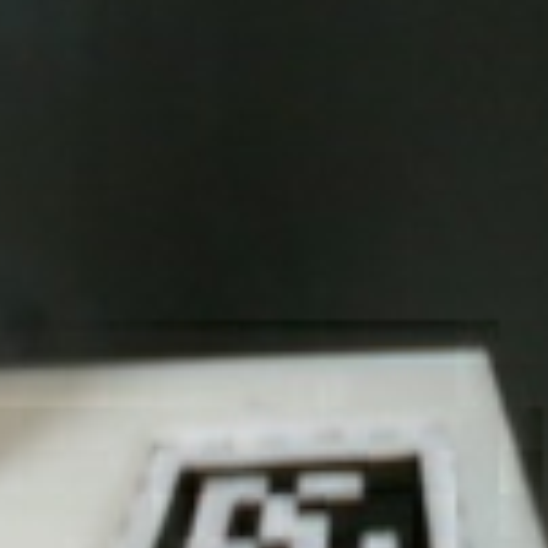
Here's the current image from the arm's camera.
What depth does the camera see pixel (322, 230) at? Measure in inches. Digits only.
5.8
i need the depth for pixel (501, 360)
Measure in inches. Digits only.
5.9
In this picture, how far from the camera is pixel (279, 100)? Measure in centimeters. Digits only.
14.4
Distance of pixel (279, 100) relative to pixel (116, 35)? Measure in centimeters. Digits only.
2.7
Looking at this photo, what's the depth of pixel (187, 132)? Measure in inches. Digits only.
5.7
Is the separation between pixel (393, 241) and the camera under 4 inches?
nope
